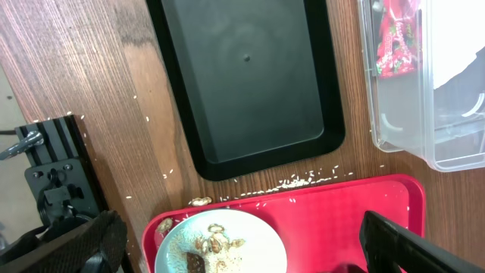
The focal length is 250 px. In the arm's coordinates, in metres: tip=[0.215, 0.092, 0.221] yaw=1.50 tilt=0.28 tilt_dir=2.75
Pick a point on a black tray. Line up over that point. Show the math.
Black tray: pixel (250, 76)
Spot straight below the gripper: (226, 128)
Error right in the picture ≈ 0.030 m
Error up in the picture ≈ 0.067 m
Picture right, in the arm's axes = (cos(yaw), sin(yaw)) = (cos(1.50), sin(1.50)) = (0.071, 0.997)
Picture up, in the arm's axes = (-sin(yaw), cos(yaw)) = (-0.997, 0.071)
Move = error right * picture right + error up * picture up = 0.030 * (0.071, 0.997) + 0.067 * (-0.997, 0.071) = (-0.065, 0.035) m
Goal = tip + move = (0.215, 0.092) + (-0.065, 0.035) = (0.150, 0.127) m
Length of the move = sqrt((-0.065)^2 + 0.035^2) = 0.074 m
Lined up before moving (within 0.02 m)? 0.074 >= 0.02, so no
